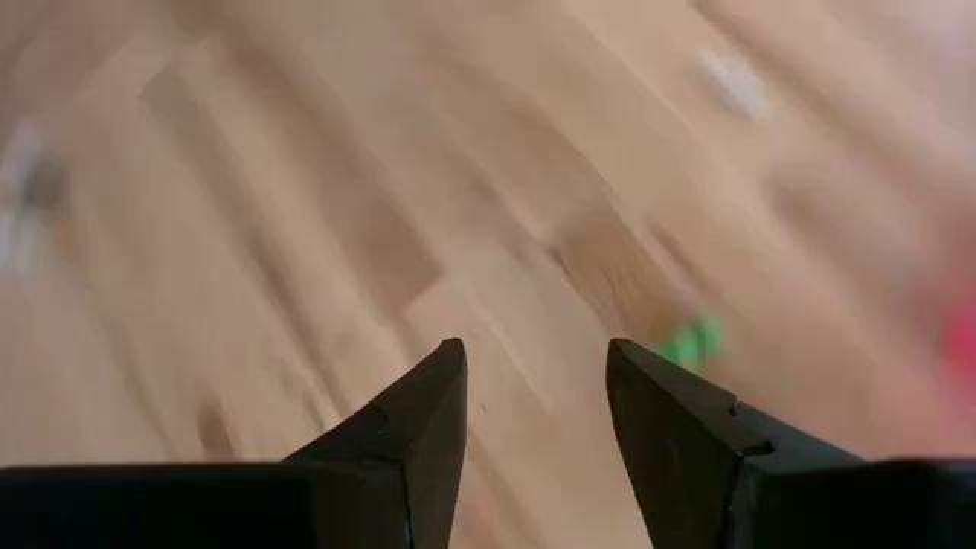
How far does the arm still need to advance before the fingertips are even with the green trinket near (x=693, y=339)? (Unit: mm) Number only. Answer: 99
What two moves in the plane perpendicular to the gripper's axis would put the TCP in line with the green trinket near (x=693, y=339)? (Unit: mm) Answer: right by 76 / down by 48
